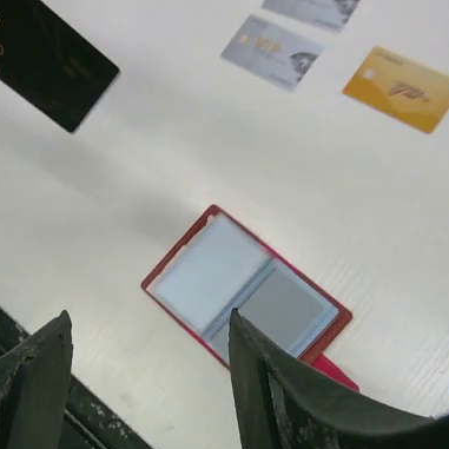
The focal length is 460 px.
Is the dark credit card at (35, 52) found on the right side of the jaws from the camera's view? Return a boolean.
false
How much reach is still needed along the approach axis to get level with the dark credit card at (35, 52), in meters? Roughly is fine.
Along the gripper's pointing direction, the dark credit card at (35, 52) lies ahead of the fingertips by 0.18 meters.
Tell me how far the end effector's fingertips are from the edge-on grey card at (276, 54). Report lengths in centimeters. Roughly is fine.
From the fingertips, the distance to the edge-on grey card at (276, 54) comes to 38 centimeters.
